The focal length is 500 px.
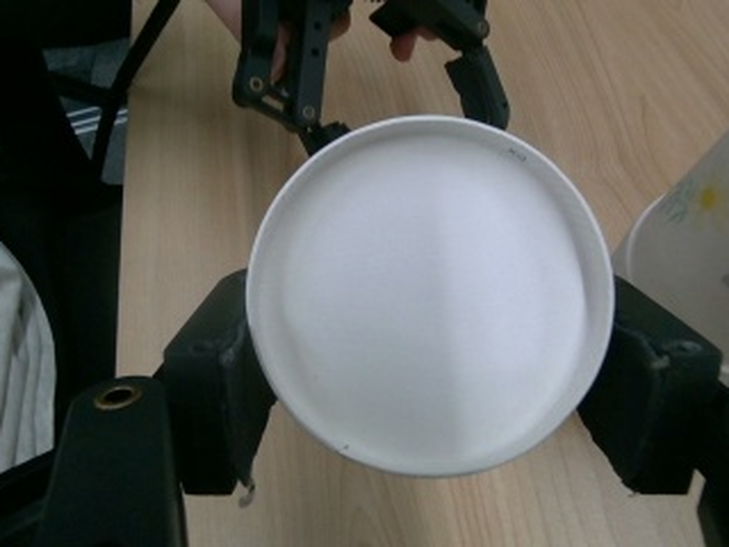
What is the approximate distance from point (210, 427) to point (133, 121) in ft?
1.20

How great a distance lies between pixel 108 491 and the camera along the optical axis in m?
0.05

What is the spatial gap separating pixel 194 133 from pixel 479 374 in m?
0.34

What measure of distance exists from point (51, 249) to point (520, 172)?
0.37m

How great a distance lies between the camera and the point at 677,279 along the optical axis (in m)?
0.14

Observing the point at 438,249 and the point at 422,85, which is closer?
the point at 438,249

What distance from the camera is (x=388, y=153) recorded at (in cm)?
7.9

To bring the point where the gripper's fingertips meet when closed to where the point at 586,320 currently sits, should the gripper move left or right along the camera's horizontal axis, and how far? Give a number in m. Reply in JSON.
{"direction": "right", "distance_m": 0.023}

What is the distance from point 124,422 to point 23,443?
0.865 feet

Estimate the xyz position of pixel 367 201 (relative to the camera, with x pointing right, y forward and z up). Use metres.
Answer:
(0.001, 0.080, 0.012)

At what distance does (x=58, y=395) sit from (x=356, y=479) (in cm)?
18.2

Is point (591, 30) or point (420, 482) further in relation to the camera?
point (591, 30)

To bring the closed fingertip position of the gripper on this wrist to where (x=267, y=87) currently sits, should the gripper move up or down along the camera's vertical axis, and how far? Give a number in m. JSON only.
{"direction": "up", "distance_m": 0.080}

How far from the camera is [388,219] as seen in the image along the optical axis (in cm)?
8.0

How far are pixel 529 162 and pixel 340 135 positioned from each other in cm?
13.8

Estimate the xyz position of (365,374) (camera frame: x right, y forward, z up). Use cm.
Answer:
(0.0, 7.8, -1.6)

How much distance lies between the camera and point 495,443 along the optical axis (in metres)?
0.07

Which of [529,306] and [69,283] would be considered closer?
[529,306]

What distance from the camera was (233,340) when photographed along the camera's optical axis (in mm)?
74

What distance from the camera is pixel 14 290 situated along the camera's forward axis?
0.30 metres

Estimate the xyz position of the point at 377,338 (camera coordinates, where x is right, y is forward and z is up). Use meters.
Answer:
(0.002, 0.079, -0.010)

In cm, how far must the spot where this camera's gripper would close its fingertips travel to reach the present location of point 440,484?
15.7

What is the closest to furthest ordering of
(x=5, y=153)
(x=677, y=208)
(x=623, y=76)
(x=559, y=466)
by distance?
(x=677, y=208) → (x=559, y=466) → (x=623, y=76) → (x=5, y=153)

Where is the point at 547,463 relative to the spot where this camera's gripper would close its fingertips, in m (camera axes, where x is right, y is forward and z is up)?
(0.076, 0.120, -0.082)

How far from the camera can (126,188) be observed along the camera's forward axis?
0.35 metres

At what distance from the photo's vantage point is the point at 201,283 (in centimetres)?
30.5

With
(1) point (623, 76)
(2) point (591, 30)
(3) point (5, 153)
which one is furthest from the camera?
(3) point (5, 153)
